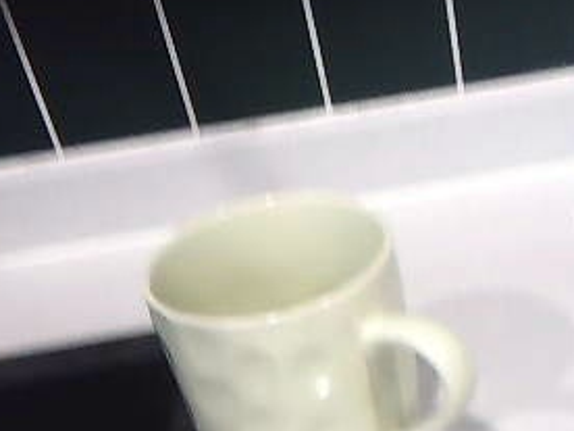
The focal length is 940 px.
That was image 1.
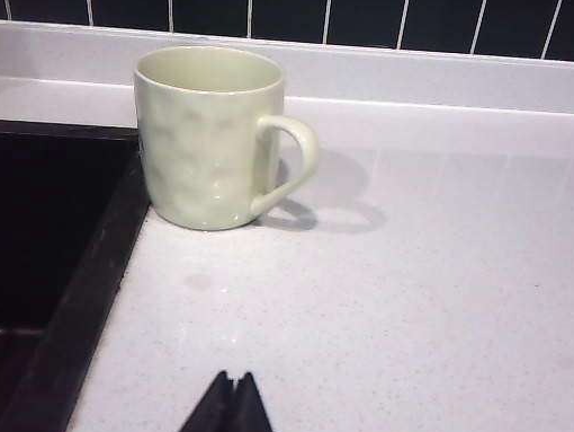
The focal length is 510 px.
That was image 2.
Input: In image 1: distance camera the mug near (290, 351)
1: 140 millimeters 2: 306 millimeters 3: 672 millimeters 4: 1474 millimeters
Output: 2
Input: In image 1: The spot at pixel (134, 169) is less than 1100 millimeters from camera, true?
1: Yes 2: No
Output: 1
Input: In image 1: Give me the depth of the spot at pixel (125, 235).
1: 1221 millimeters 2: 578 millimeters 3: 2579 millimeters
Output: 2
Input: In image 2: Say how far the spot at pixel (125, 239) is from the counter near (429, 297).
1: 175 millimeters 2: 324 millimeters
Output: 1
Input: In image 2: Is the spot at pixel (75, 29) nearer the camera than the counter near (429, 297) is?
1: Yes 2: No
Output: 2
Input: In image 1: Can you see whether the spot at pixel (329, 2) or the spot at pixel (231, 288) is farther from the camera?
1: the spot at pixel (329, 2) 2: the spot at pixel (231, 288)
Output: 1
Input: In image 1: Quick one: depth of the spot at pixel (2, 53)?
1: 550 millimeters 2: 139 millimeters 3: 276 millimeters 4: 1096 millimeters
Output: 1
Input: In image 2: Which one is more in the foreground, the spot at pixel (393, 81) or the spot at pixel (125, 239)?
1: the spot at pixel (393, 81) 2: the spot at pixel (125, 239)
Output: 2
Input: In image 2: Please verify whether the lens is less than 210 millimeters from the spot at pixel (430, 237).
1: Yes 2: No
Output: 2
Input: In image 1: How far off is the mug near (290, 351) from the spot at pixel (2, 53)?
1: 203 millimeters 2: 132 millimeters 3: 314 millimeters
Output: 3
